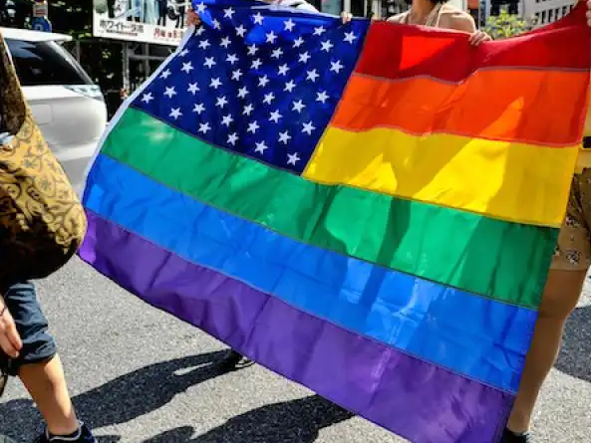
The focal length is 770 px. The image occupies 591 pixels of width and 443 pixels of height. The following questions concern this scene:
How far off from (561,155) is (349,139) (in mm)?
938

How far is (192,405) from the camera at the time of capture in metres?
3.45

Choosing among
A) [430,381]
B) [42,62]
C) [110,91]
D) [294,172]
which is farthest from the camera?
[110,91]

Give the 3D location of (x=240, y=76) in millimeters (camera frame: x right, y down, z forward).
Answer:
(-253, -674, 3572)

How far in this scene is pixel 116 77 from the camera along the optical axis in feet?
84.9

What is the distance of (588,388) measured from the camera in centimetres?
361

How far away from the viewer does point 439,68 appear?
303 centimetres

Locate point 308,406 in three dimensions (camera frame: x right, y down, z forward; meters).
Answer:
(0.06, 0.82, 3.43)

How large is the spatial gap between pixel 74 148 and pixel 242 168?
3250 mm

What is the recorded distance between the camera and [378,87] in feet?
10.5

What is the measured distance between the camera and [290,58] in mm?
3506

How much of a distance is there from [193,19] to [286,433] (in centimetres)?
199

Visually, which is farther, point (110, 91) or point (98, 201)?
point (110, 91)

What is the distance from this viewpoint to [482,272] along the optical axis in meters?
2.60

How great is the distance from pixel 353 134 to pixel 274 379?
1.30 m

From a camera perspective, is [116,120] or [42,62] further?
[42,62]

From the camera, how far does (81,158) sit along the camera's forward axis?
6.28 metres

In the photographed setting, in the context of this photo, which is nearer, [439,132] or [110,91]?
[439,132]

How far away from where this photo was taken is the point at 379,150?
3.07 m

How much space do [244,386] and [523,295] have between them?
1616 mm

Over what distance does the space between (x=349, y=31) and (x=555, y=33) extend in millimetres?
986

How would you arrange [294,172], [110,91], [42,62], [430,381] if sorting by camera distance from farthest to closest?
[110,91] → [42,62] → [294,172] → [430,381]

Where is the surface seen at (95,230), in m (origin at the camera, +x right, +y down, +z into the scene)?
(-0.90, 0.04, 3.51)
